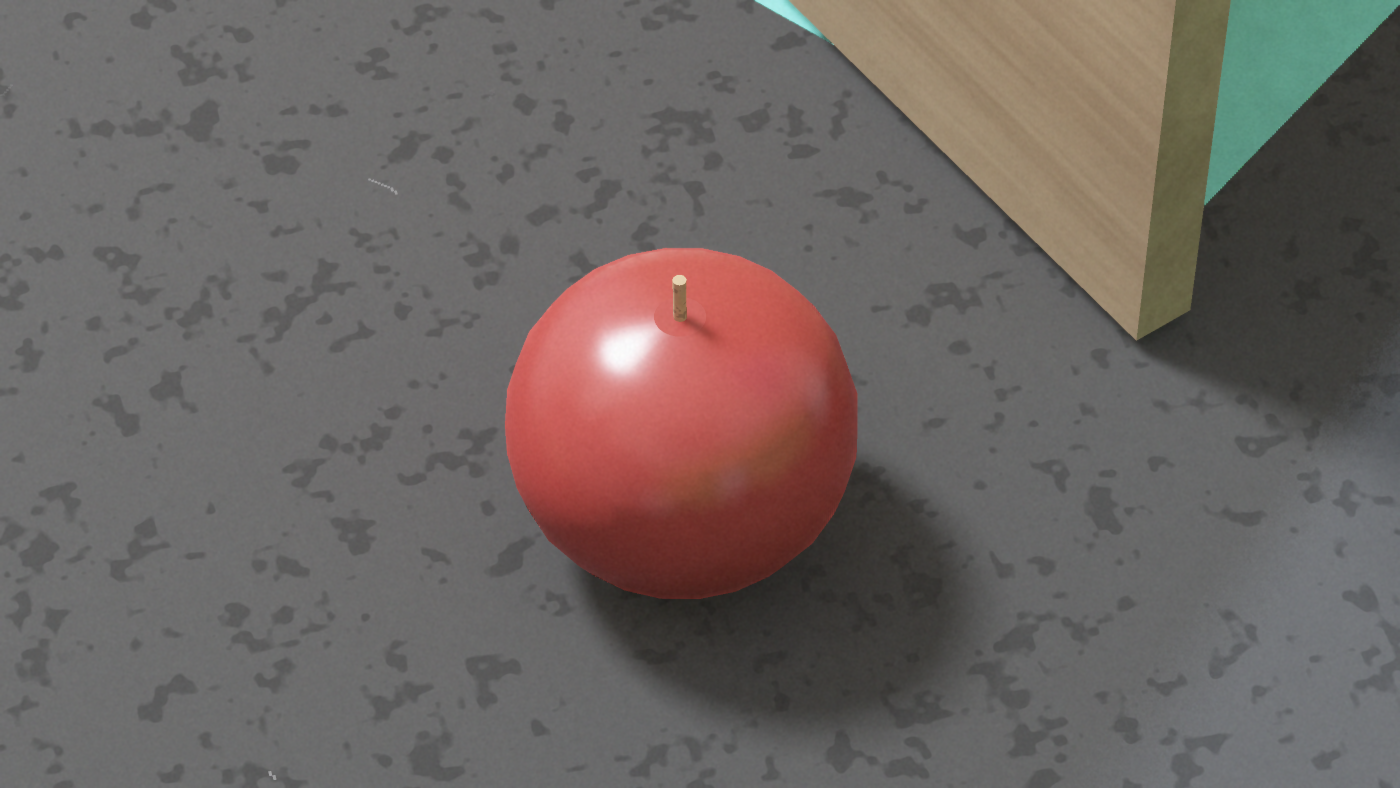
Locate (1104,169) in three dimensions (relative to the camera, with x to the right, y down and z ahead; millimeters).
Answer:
(79, -44, 793)

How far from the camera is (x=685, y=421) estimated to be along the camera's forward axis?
28.89 inches

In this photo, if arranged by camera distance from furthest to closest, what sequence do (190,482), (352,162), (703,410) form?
(352,162) > (190,482) > (703,410)

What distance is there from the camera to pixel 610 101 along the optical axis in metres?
0.86

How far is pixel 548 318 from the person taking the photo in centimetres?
75.7

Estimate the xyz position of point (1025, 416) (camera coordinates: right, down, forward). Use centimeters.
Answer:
(6.5, 0.4, 80.6)

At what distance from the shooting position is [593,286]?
75.4 centimetres

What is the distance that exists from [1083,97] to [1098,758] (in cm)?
12.9

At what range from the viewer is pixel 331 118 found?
860 millimetres

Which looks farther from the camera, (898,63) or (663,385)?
(898,63)

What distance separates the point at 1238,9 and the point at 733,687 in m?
0.21

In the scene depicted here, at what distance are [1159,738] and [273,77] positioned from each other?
0.25 metres

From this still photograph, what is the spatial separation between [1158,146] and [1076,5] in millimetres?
31

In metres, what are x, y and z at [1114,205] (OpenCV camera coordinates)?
(0.081, -0.037, 0.796)

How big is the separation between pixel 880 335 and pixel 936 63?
58mm

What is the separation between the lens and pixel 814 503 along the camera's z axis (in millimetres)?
749

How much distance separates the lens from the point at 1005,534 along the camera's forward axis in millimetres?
788

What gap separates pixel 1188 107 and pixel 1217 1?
0.086 feet

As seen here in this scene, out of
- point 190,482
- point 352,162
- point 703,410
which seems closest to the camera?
point 703,410

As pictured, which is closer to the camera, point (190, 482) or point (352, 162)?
point (190, 482)

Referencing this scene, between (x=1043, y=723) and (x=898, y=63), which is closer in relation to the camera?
(x=1043, y=723)

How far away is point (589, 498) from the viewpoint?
74.1cm

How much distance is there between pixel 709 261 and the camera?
757mm
